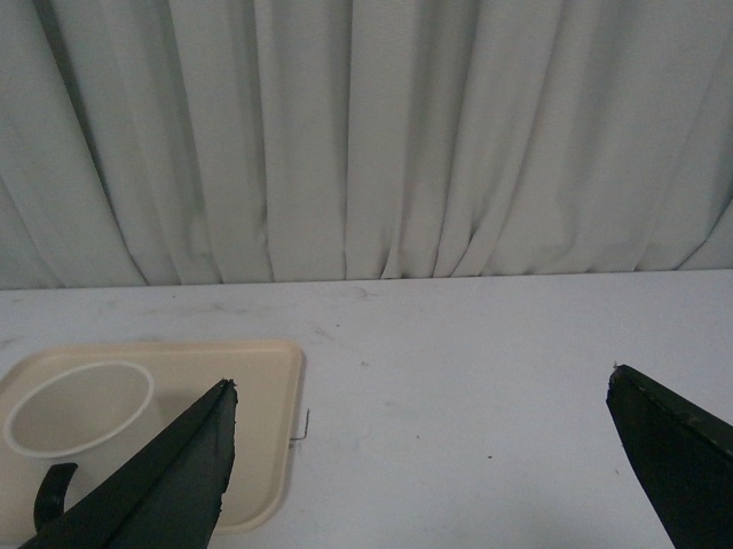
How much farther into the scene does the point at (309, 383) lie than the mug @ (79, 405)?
11.5 cm.

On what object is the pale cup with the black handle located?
On a beige tray

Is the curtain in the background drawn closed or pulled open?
The curtain is drawn closed.

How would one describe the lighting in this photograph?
The lighting is rather dim and soft, without harsh shadows.

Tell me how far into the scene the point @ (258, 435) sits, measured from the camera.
41.6 cm.

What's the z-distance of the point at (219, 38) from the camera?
44.9 cm.

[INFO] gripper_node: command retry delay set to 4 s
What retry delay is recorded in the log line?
4 s

